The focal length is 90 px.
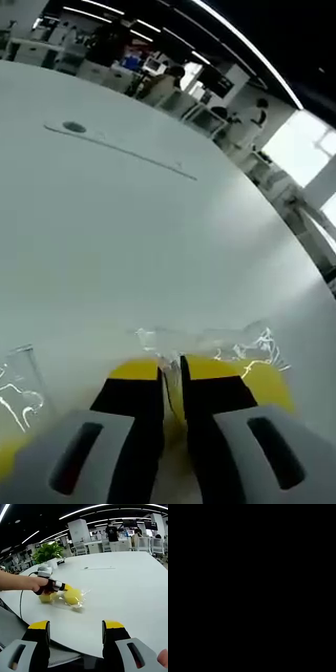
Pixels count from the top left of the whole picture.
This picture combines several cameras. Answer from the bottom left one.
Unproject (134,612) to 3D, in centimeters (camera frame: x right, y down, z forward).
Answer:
(18.0, 8.8, 25.5)

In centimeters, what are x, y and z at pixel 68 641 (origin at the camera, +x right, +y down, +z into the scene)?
(-4.2, 16.5, 22.4)

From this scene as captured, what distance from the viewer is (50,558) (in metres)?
0.847

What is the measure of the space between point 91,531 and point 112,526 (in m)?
3.649

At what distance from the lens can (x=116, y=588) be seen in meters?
0.398

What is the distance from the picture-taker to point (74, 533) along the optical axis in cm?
474.6

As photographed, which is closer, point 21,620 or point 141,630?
point 141,630

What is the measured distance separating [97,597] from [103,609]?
0.267 feet

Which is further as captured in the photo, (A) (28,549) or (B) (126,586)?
(A) (28,549)

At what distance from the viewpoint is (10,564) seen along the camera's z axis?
3942 millimetres

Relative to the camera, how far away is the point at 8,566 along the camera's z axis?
3907 mm

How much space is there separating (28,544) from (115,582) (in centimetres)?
639.3

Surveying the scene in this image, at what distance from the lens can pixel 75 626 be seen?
0.272 metres

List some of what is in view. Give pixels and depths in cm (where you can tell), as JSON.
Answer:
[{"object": "larger block", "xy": [74, 596], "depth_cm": 36.0}, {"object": "smaller block", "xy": [46, 597], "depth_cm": 41.4}, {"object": "grey chair", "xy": [6, 622]}, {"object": "cable", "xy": [20, 605]}, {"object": "potted plant", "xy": [47, 551], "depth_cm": 78.8}]

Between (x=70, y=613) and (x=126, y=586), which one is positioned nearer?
(x=70, y=613)

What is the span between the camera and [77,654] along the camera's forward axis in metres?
0.182

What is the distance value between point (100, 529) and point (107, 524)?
11.518 feet

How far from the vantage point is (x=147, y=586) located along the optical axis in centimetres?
34.0
